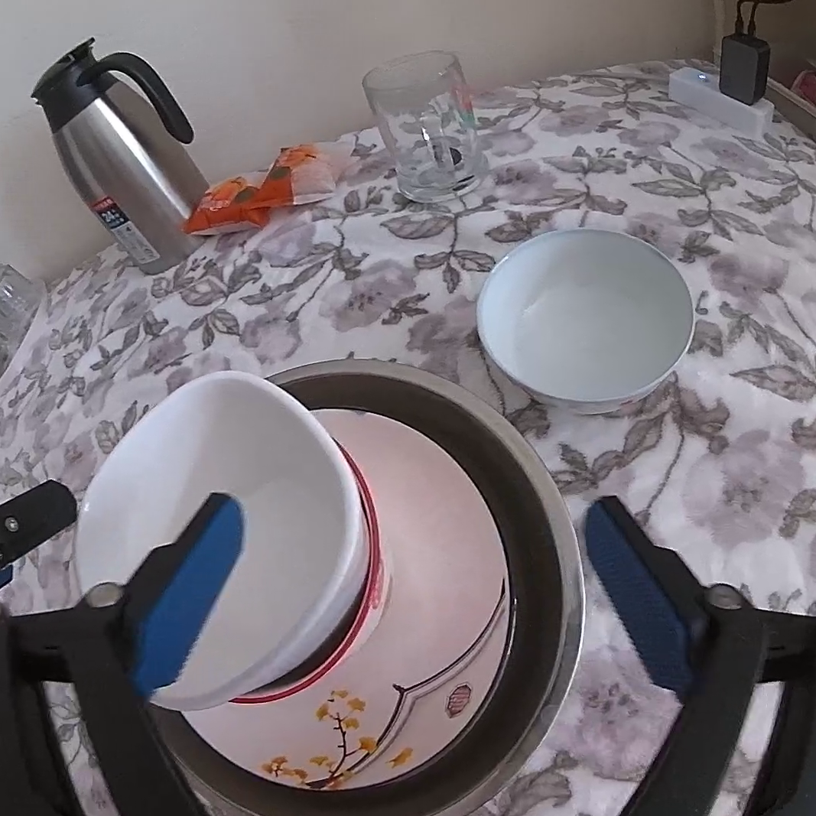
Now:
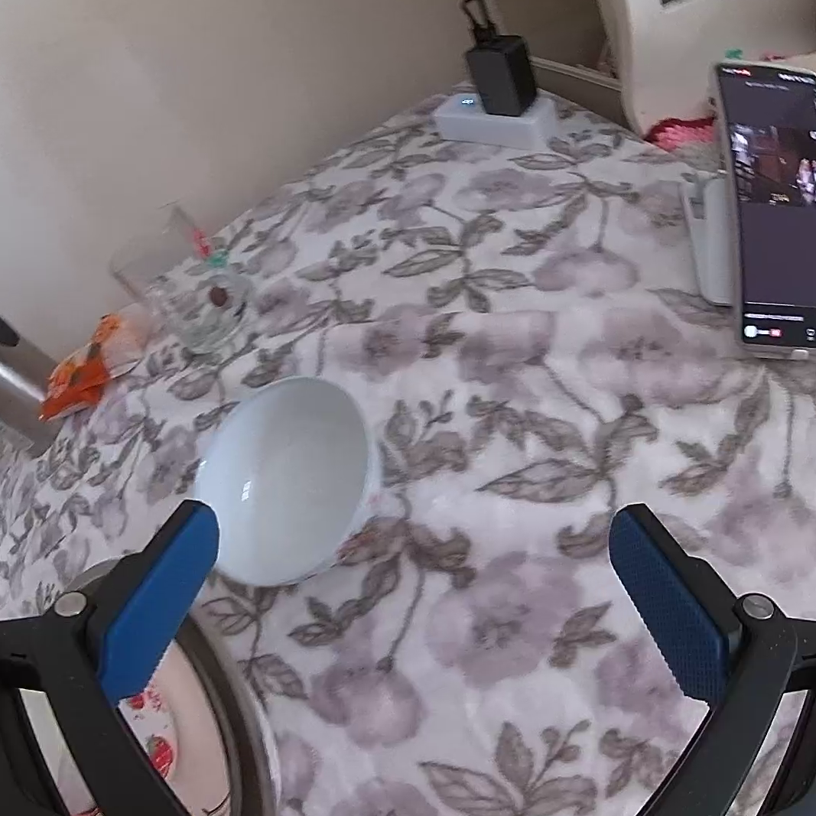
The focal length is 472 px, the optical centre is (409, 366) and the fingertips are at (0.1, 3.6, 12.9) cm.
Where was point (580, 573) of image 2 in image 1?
[804, 460]
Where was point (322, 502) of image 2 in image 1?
[632, 343]
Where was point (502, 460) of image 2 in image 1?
[751, 355]
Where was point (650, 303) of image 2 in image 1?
out of view
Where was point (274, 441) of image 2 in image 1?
[559, 282]
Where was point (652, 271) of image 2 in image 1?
out of view
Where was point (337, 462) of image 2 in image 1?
[652, 312]
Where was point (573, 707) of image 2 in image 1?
[792, 576]
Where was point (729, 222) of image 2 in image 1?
out of view
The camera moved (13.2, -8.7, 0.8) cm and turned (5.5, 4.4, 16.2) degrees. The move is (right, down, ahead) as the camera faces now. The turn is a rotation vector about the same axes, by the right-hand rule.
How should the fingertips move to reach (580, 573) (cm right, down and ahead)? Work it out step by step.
In image 1: (804, 460)
Lens distortion: too large to triangulate
Estimated depth ≈ 19.3 cm
Right of the camera ≈ 7.9 cm
Down from the camera ≈ 9.6 cm
From the fingertips = (right, down, depth) - fingertips = (7.9, 9.6, 19.3) - (0.1, 3.6, 12.9) = (7.8, 6.0, 6.4) cm
Between the fingers? no
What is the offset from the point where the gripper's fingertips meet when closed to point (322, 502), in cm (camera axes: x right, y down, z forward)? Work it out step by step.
In image 1: (632, 343)
Lens distortion: large, but it has little effect on this depth
Without the rotation = (632, 343) rotated by (-5.5, -4.4, -16.2) degrees = (580, 334)
Shift in x = 580 - 322 = 258 px
Pixels from centre = 580 - 409 = 171 px
Depth = (focal length * move right - pixels from centre * move ahead) / shift = (472 * 13.2 - 171 * 0.8) / 258 = (6230.4 - 136.8) / 258 = 6093.6 / 258 = 23.6 cm
Right of the camera ≈ -4.6 cm
Down from the camera ≈ 7.1 cm
From the fingertips = (right, down, depth) - fingertips = (-4.6, 7.1, 23.6) - (0.1, 3.6, 12.9) = (-4.7, 3.5, 10.7) cm
Between the fingers? no
